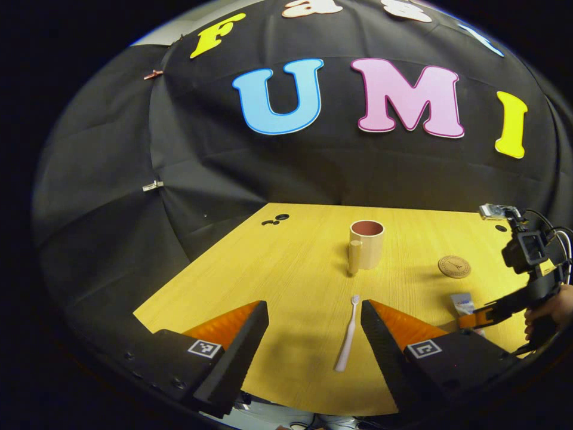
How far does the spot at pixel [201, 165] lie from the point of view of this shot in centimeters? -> 72.5 cm or so.
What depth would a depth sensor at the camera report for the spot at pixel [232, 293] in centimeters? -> Depth: 34.6 cm.
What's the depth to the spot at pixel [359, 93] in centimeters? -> About 41.8 cm from the camera.
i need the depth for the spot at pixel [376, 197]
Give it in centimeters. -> Its depth is about 60.8 cm.
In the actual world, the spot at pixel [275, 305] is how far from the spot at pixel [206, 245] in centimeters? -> I'd say 63.7 cm.
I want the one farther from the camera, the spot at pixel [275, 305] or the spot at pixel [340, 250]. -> That's the spot at pixel [340, 250].
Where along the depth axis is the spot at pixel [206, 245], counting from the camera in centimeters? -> I'd estimate 83.3 cm.
